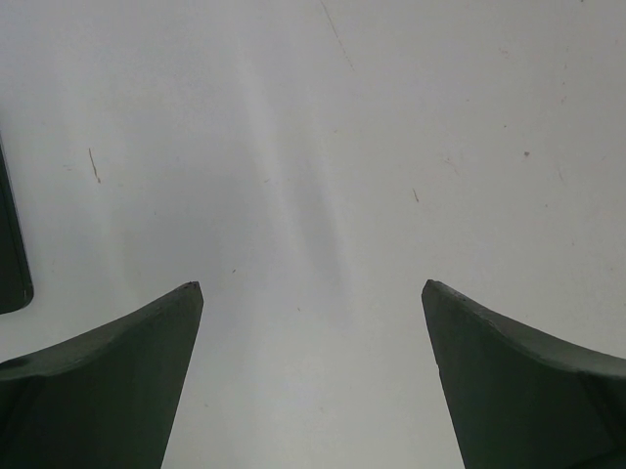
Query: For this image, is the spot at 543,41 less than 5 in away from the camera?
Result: nope
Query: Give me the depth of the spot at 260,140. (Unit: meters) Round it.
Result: 0.29 m.
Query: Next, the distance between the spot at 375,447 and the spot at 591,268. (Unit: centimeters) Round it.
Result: Looks like 24 cm.
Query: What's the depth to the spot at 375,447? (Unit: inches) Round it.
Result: Looks like 12 in.
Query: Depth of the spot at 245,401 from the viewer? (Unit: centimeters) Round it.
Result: I'd estimate 28 cm.
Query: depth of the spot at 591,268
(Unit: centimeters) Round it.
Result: 33 cm.
